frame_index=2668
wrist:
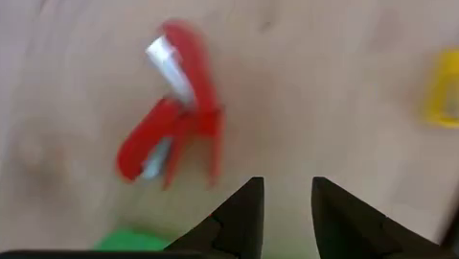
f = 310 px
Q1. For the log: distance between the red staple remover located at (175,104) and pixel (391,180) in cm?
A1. 12.7 cm

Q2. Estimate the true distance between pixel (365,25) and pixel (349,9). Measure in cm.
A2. 1.2 cm

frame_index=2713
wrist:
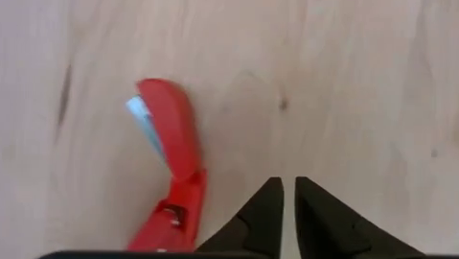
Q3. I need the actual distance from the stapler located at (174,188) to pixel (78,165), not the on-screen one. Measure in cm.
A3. 4.2 cm

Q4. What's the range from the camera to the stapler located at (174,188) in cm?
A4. 12.4 cm

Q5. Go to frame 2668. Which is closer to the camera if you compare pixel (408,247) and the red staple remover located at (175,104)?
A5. pixel (408,247)

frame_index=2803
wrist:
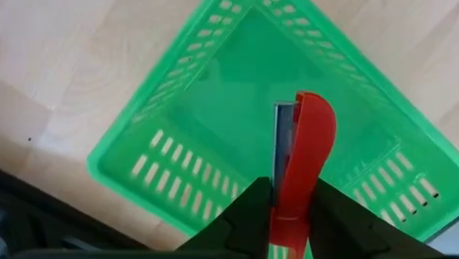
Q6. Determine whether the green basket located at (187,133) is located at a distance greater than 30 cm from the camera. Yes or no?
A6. no

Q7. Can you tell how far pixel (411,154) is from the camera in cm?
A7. 17.7 cm

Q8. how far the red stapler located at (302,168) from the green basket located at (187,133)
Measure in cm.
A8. 11.7 cm

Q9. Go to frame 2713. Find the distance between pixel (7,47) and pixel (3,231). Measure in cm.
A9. 7.6 cm

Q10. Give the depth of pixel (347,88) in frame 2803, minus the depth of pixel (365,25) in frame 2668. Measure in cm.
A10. 2.8 cm

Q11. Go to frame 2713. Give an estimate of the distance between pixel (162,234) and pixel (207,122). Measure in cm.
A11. 4.7 cm

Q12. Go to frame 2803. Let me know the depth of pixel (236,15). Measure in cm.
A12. 16.3 cm

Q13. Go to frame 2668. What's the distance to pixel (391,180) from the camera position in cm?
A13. 17.0 cm

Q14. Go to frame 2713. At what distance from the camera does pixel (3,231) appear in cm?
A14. 13.8 cm

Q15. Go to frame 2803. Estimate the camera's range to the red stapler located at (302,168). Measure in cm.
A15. 8.9 cm

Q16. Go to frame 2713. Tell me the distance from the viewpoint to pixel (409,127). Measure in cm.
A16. 12.9 cm

